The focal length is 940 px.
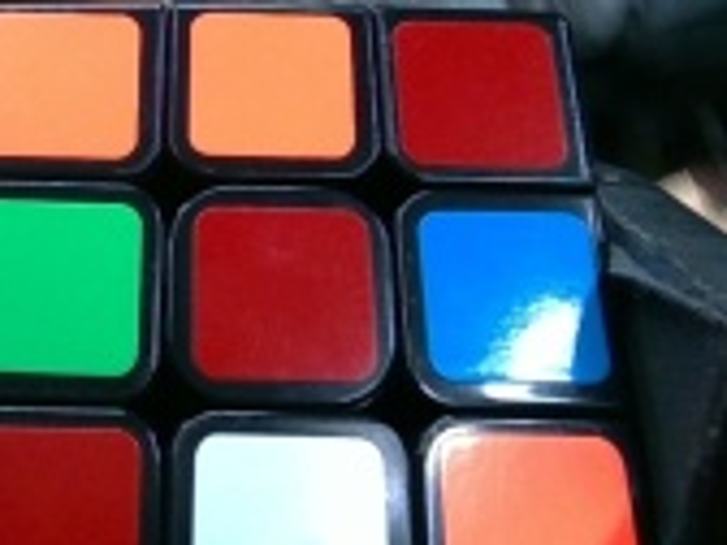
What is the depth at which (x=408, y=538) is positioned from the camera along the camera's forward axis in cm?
8.3

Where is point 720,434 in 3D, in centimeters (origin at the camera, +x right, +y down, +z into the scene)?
(2.7, 1.2, 8.2)

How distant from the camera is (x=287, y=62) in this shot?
3.86 inches

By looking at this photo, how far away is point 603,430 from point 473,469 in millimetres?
12

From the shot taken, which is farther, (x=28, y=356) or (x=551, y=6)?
(x=551, y=6)

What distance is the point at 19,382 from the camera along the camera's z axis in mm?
82

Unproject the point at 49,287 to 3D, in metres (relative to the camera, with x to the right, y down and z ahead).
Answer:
(-0.029, 0.002, 0.085)

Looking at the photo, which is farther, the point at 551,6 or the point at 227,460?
the point at 551,6

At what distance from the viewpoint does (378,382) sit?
0.088m

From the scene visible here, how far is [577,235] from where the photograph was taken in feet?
0.319

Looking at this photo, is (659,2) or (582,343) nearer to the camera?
(582,343)

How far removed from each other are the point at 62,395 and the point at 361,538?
2.9 centimetres

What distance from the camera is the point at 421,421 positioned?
9.0 cm

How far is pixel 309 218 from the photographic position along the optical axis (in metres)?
0.092

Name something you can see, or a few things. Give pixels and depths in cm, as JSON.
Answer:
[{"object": "cube", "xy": [287, 330], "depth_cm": 8.8}]

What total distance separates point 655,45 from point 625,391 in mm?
79

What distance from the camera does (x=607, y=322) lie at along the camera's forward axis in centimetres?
9.4

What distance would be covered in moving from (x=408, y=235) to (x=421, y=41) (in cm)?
2.3
